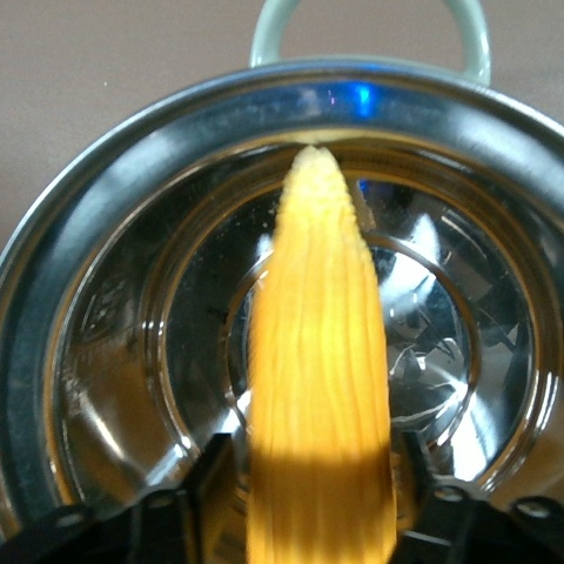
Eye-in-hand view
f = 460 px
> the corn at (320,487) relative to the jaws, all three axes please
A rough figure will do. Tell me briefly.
It's 0 centimeters right, 0 centimeters down and 2 centimeters back.
